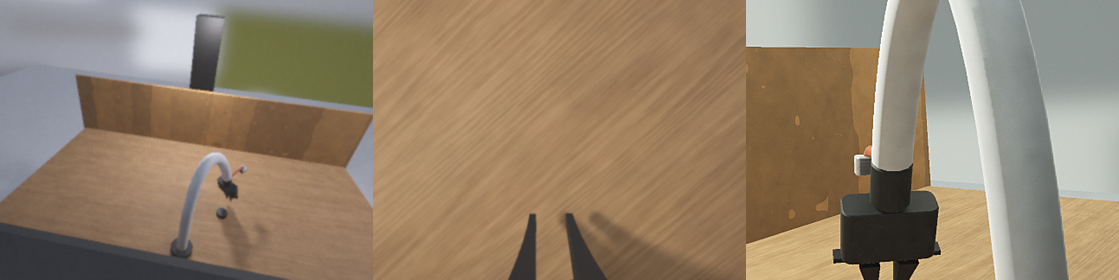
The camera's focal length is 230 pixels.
How far is the surface at (729, 243) from me, looking through this camera?

Around 7.5 inches.

What distance is there between the surface at (682, 200) and the surface at (382, 28)?

Roughly 11.1 inches in a straight line.

Please tell me the depth of the surface at (688, 128) as seen from the camera.

Maybe 7.6 inches.

